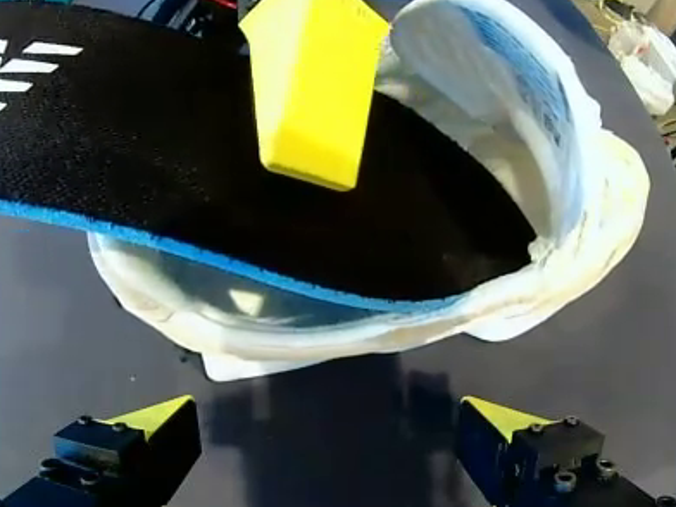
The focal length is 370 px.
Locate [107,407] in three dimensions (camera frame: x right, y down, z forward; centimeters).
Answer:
(-13.6, 9.0, 17.0)

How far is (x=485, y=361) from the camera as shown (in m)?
0.186

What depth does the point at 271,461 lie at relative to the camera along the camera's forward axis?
16.7 centimetres

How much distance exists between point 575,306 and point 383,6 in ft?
0.947

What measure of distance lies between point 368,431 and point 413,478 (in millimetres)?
38

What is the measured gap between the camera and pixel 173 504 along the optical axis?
0.155m

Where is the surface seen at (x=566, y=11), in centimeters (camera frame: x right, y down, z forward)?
(27.4, -29.1, 29.9)

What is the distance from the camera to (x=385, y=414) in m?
0.177

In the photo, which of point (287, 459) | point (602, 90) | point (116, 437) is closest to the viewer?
point (116, 437)

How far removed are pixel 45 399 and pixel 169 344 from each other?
0.109m

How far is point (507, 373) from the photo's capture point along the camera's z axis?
0.602ft

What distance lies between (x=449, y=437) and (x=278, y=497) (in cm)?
9.8

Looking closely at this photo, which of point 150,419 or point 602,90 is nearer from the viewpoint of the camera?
point 150,419

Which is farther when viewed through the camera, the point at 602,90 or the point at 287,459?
the point at 602,90

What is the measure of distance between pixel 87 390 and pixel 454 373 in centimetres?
21.7

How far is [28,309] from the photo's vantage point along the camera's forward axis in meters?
0.185

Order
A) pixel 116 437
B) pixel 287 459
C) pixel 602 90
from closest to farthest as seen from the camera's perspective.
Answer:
pixel 116 437
pixel 287 459
pixel 602 90

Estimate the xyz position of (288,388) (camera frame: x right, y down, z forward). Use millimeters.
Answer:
(-25, 70, 180)

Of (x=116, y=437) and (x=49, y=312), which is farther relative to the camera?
(x=49, y=312)

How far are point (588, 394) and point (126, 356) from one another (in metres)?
0.284

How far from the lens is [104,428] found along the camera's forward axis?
64mm

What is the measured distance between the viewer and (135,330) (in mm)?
186

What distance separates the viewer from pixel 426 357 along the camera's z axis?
0.610 ft
